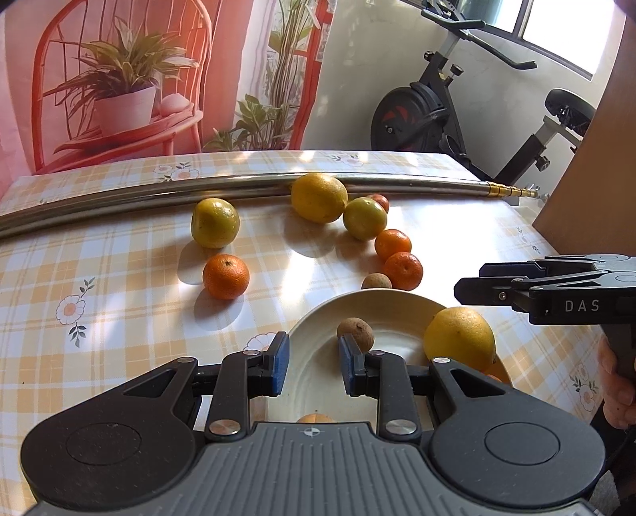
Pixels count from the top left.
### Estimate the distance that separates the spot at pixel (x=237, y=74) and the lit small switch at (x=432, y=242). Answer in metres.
lit small switch not visible

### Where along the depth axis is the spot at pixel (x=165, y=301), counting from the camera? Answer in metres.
about 0.221 metres

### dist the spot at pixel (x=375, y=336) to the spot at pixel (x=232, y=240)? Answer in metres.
about 0.153 metres

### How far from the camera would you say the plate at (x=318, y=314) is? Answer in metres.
about 0.214 metres

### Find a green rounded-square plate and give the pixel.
not in frame

